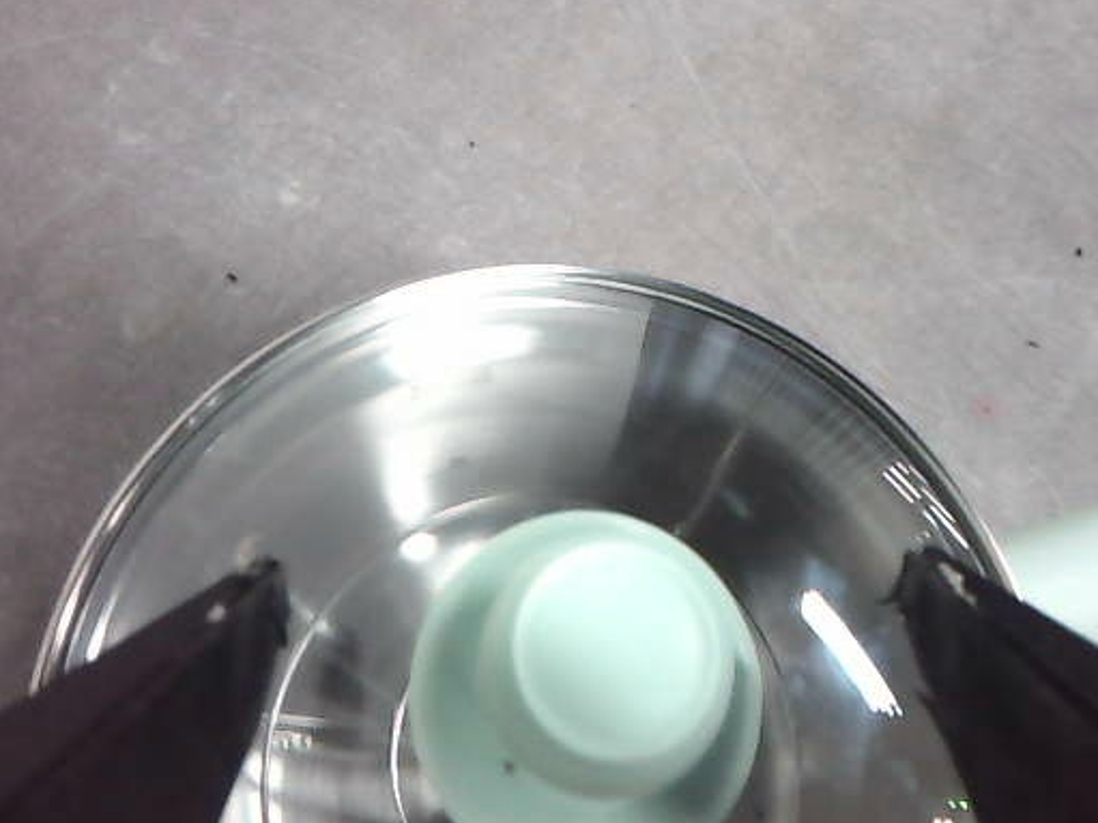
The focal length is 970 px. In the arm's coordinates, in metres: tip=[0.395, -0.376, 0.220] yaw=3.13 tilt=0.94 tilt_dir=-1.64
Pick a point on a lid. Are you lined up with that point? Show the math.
Lid: at (450, 411)
Going straight down, the gripper lands at: (606, 583)
Error right in the picture ≈ -0.027 m
Error up in the picture ≈ 0.050 m
Picture right, in the arm's axes = (cos(yaw), sin(yaw)) = (cos(3.13), sin(3.13)) = (-1.000, 0.012)
Picture up, in the arm's axes = (-sin(yaw), cos(yaw)) = (-0.012, -1.000)
Move = error right × picture right + error up × picture up = -0.027 × (-1.000, 0.012) + 0.050 × (-0.012, -1.000) = (0.026, -0.050) m
New position = tip + move = (0.395, -0.376) + (0.026, -0.050) = (0.421, -0.426) m
Distance to move = √(0.026² + (-0.050)²) = 0.056 m
Lined up (within 0.02 m)? 0.056 ≥ 0.02, so no
